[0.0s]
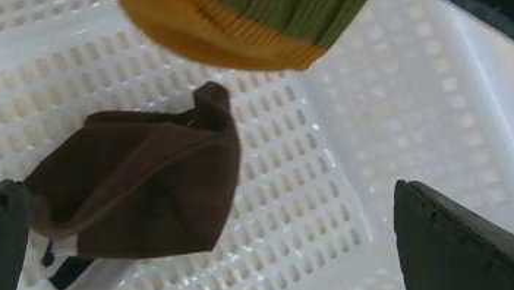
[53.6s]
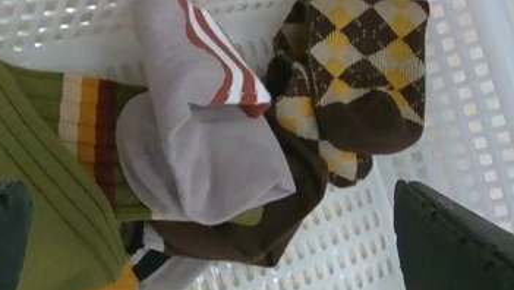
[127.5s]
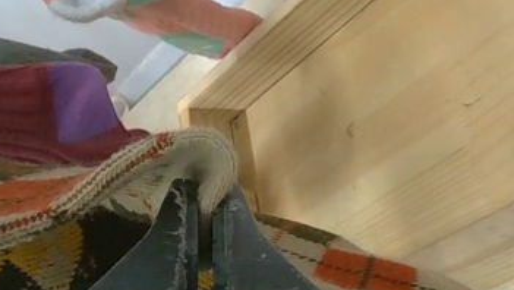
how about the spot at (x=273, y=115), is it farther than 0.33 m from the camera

Yes

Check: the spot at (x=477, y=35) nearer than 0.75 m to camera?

Yes

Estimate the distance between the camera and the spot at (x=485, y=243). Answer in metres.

0.304 m

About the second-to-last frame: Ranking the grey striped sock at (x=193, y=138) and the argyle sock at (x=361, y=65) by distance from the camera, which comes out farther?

The argyle sock

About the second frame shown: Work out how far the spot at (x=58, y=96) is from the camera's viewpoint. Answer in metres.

0.311 m

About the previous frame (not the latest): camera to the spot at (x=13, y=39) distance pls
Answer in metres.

0.292 m

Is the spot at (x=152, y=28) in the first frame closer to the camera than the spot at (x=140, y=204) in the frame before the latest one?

Yes

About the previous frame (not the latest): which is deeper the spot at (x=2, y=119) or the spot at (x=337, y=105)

The spot at (x=337, y=105)

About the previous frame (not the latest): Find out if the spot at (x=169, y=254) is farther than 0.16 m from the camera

Yes

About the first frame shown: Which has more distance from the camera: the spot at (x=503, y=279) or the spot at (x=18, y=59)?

The spot at (x=18, y=59)

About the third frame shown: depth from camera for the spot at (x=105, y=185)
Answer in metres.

0.140 m

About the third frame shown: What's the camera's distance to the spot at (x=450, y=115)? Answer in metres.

0.394 m

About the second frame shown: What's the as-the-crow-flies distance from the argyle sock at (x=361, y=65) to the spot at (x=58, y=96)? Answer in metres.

0.174 m

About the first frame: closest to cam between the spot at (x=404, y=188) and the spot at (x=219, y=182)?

The spot at (x=404, y=188)

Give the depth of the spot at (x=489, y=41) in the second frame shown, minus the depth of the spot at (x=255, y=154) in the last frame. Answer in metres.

-0.159 m

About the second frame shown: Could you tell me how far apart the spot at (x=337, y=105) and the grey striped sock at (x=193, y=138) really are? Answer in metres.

0.095 m

